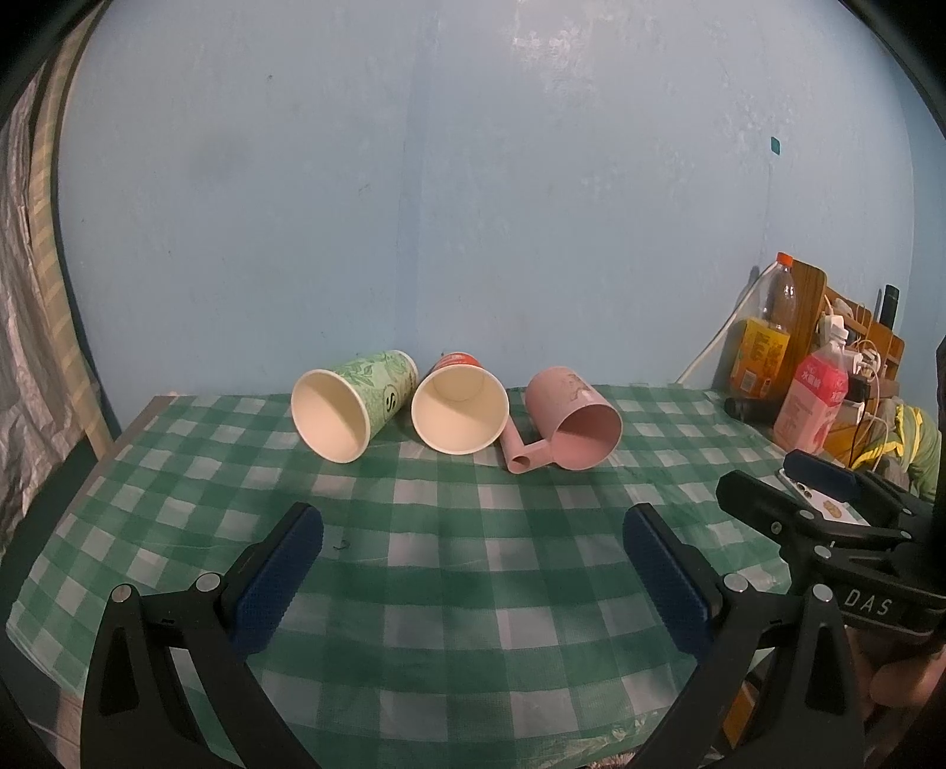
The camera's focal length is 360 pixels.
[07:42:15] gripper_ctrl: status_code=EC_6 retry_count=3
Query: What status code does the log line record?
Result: EC_6
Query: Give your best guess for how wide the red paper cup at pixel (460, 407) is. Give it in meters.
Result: Best guess: 0.092m.
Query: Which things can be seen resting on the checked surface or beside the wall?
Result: Two paper cups, a pink mug, bottles, cables, gripper jaws
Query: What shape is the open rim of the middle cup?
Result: Round
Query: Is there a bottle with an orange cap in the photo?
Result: Yes, on the right
